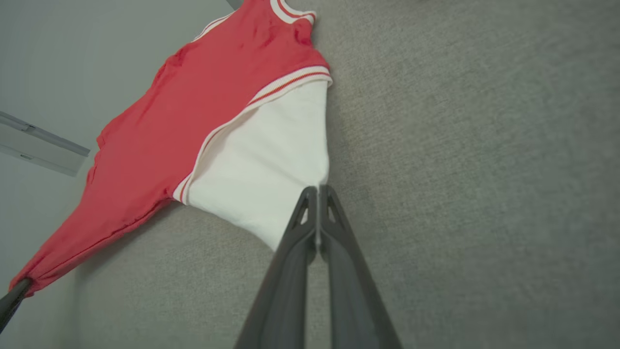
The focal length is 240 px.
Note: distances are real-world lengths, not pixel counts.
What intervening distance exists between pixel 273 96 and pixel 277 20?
0.313 ft

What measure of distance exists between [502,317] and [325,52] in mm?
195

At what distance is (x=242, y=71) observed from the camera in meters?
0.218

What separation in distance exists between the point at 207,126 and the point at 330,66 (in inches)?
4.84

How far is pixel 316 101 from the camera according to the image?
160 mm

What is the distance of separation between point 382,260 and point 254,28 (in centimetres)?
23.5

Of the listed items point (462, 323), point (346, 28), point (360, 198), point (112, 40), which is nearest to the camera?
point (462, 323)

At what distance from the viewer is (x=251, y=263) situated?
6.27 inches

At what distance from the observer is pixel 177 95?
0.921 ft

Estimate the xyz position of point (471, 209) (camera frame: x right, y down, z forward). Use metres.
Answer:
(0.073, 0.016, 0.107)

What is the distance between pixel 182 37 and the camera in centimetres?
62.8

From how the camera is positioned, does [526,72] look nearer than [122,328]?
Yes

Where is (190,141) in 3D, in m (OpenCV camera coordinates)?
(-0.114, -0.031, 0.226)

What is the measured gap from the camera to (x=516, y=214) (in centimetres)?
9.8

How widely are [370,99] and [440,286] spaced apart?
111 mm

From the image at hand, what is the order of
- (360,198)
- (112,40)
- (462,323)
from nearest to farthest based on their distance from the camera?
(462,323)
(360,198)
(112,40)

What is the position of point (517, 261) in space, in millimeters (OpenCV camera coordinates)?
(85, 35, 94)

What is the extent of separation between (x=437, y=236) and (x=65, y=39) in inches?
36.26

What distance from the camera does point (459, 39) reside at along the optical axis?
13.5 cm

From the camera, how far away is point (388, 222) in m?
0.124

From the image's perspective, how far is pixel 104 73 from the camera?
2.204 ft

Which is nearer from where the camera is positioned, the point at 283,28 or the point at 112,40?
the point at 283,28

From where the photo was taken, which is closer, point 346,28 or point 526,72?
point 526,72
